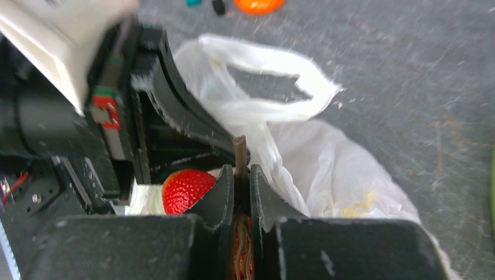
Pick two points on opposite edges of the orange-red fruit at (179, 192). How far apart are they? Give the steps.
Physical size ≈ 3.0 cm
Endpoints: (164, 208), (201, 171)
Size in the image = √((201 - 164)² + (208 - 171)²) = 52 px
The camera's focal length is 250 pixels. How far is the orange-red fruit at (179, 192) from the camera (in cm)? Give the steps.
Distance = focal length × physical size / size in the image = 250 × 3.0 / 52 = 14.4 cm
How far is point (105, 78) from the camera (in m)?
0.10
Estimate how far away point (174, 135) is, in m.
0.16
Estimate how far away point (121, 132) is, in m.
0.12
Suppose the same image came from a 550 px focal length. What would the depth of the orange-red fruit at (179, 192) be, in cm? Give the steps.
Distance = focal length × physical size / size in the image = 550 × 3.0 / 52 = 31.7 cm
